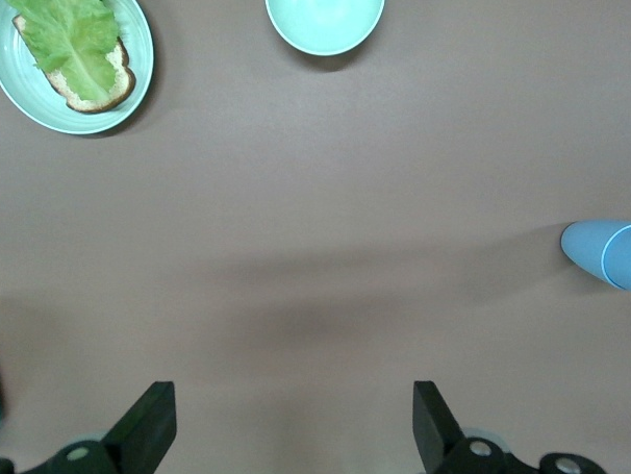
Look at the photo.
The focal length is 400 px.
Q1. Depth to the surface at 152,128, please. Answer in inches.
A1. 20.8 inches from the camera.

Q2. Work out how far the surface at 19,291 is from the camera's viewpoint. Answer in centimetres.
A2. Around 57.4 centimetres.

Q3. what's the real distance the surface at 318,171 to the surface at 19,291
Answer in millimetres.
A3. Close to 457 millimetres.

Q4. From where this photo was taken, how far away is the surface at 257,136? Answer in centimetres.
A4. Approximately 52.8 centimetres.

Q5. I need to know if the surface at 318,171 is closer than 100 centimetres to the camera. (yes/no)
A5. Yes.

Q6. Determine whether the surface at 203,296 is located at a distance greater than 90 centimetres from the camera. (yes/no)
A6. No.

